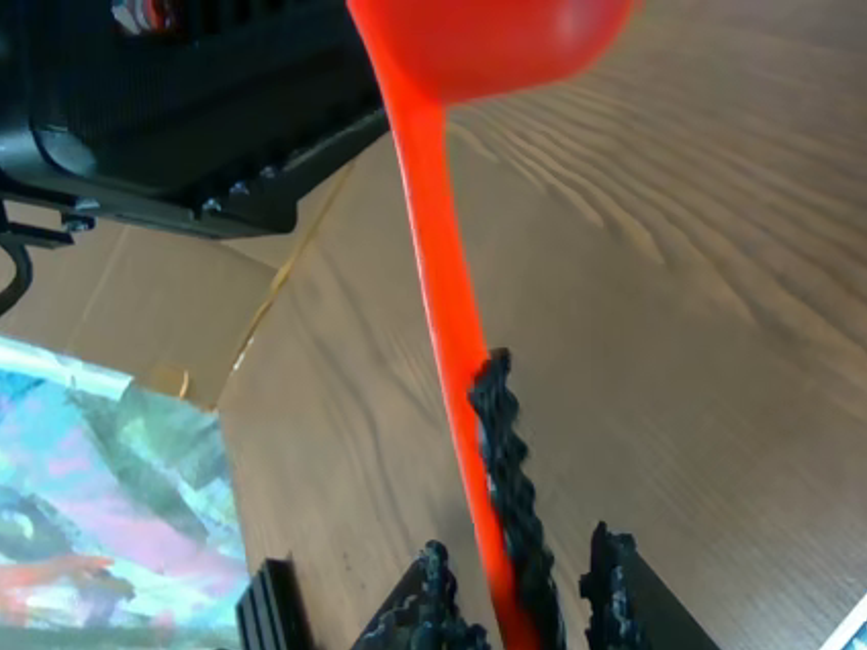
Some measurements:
The scoop @ 459,50 within 100 mm of the fingers' ends?

Yep.

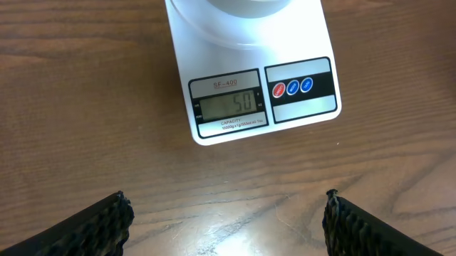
The scale @ 257,64 within 89 mm of the fingers' ends?

Nope.

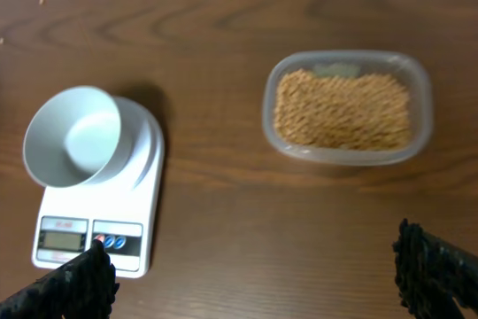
The bowl @ 364,62 within 700 mm of the fingers' ends?

Yep.

